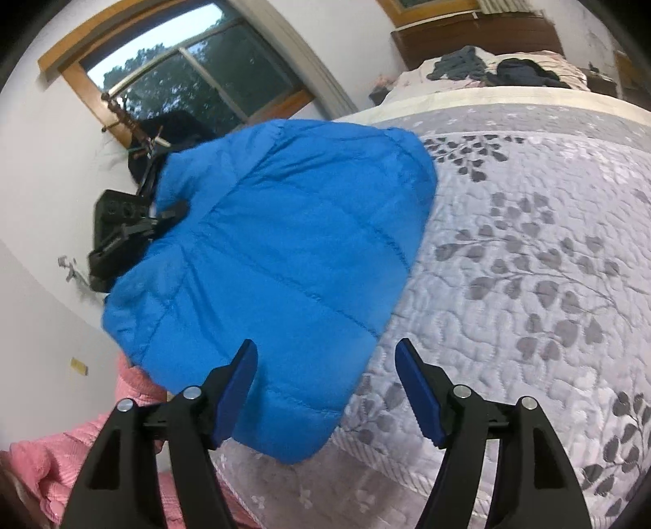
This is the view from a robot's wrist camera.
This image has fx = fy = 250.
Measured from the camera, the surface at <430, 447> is 0.4 feet away.
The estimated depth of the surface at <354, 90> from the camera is 5.9 feet.
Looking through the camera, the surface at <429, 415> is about 0.2 feet away.
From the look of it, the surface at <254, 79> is 4.4 feet from the camera.
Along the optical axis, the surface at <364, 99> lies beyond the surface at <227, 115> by 2.0 feet.
